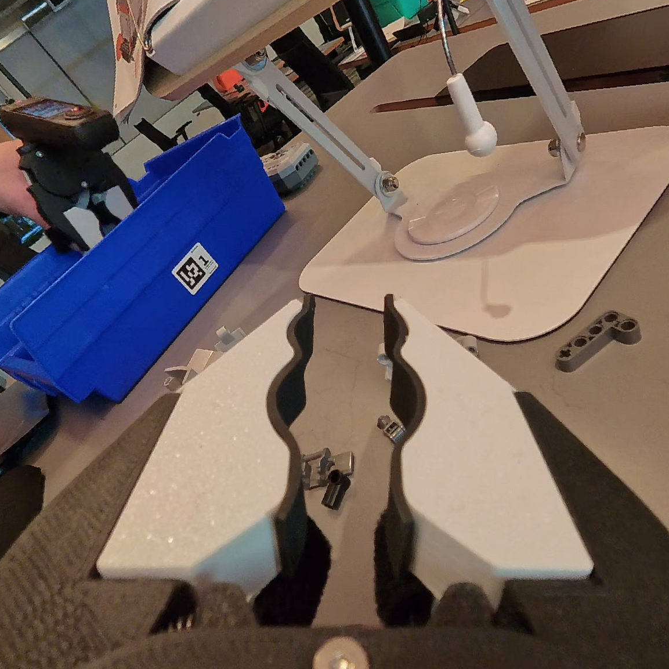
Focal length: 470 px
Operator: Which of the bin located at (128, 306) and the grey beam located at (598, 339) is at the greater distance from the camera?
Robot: The bin.
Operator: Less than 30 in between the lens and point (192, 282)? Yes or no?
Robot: Yes.
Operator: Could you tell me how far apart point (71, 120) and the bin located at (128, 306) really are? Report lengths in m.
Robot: 0.161 m.
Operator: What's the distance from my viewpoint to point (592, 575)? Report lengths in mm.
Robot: 61 mm.
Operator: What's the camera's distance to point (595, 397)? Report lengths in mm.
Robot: 175 mm.
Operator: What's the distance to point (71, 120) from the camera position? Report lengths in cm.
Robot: 39.7 cm.
